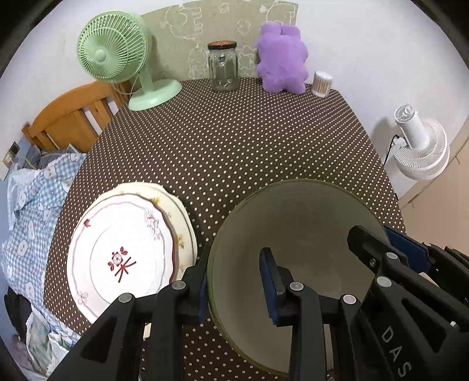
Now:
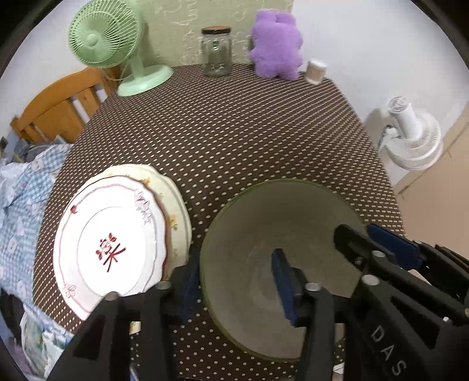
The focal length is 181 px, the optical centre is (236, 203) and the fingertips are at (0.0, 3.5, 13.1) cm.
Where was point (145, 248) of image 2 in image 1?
[154, 262]
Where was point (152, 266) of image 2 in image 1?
[160, 279]
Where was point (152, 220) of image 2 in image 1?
[161, 237]
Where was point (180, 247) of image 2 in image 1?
[186, 263]
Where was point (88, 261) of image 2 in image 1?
[100, 272]
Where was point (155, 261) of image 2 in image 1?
[163, 276]
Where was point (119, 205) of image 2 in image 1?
[130, 222]
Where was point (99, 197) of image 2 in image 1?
[112, 213]
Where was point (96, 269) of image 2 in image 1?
[108, 280]
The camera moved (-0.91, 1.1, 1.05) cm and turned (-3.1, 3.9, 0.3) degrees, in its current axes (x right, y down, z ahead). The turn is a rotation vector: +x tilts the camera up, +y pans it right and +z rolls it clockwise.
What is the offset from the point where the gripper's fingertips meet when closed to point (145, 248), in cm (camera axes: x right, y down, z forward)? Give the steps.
Same point in image 1: (154, 262)
Lens distortion: too large to triangulate
Depth by eye: about 16.6 cm
Right of the camera: about -9.4 cm
Down from the camera: about 4.6 cm
From the fingertips = (right, down, depth) - fingertips = (-9.4, 4.6, 16.6) - (0.0, 3.5, 13.1) = (-9.4, 1.1, 3.5) cm
If I closed now, would that point be between the fingertips? no
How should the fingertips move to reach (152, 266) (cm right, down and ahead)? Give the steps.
Same point in image 1: (160, 279)
Lens distortion: too large to triangulate
Depth by eye: about 14.4 cm
Right of the camera: about -7.6 cm
Down from the camera: about 5.7 cm
From the fingertips = (right, down, depth) - fingertips = (-7.6, 5.7, 14.4) - (0.0, 3.5, 13.1) = (-7.6, 2.2, 1.3) cm
If I closed now, would that point be between the fingertips? no
